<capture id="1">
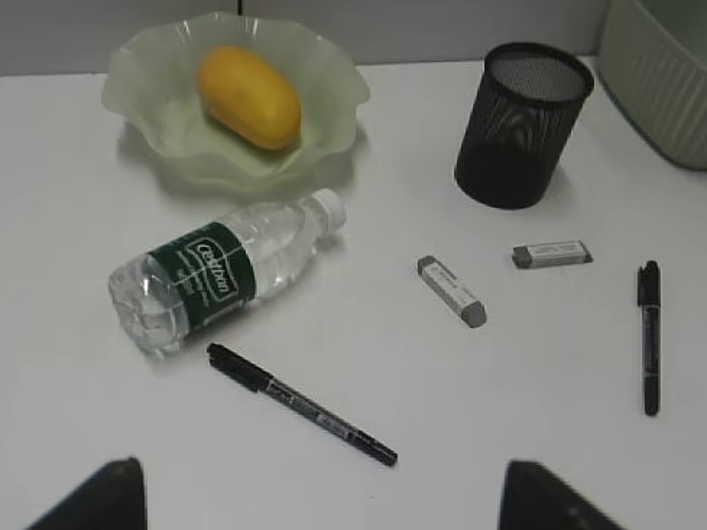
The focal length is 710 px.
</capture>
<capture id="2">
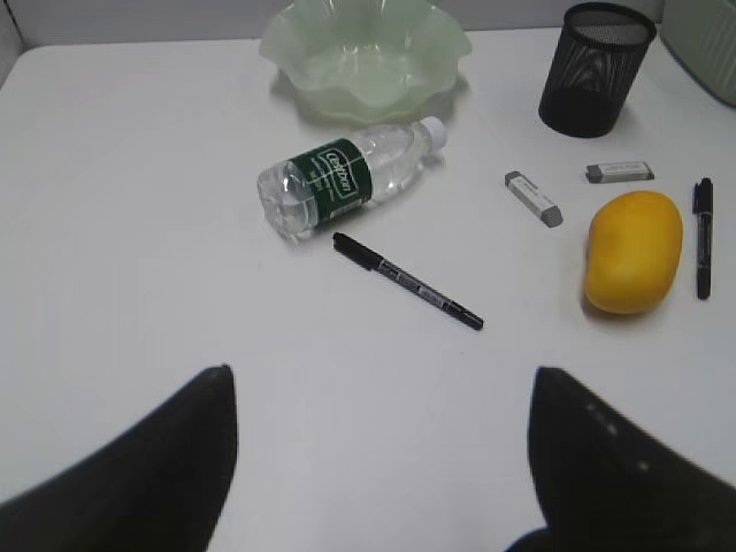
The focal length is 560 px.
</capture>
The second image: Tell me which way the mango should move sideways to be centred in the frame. left
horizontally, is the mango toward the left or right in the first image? left
